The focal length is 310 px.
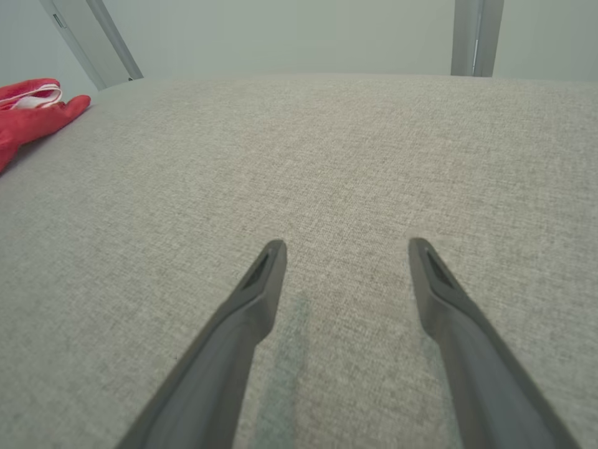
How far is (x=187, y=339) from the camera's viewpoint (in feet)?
0.405

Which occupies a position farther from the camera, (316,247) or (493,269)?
(316,247)

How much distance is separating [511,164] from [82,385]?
211mm

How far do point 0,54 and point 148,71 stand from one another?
13.32 inches

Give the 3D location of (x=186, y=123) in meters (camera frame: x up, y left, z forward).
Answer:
(0.088, 0.097, 0.280)

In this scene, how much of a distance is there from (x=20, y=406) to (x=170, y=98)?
30.6 centimetres

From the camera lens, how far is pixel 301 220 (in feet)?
0.496

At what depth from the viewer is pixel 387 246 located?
0.414 feet

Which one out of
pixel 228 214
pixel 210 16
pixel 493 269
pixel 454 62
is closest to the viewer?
pixel 493 269

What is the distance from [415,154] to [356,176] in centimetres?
3.7

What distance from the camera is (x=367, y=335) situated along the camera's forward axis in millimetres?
104

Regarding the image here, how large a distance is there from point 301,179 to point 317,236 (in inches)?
1.81

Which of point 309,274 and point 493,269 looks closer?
point 493,269

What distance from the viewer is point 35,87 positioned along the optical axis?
381 mm

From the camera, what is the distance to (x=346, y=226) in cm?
14.0

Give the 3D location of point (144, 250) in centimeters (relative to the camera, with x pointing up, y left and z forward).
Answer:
(-1.3, 7.9, 16.8)

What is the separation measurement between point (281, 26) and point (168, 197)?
1.952ft

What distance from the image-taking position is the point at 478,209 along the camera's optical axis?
12.7 cm

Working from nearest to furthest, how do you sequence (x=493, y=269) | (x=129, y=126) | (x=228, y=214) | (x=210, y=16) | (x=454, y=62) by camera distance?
(x=493, y=269) < (x=228, y=214) < (x=129, y=126) < (x=454, y=62) < (x=210, y=16)

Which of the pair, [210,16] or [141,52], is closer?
[210,16]

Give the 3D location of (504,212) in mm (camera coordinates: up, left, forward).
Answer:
(5, -88, 122)

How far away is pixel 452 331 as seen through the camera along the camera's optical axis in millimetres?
70

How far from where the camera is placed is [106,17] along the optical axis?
3.016ft
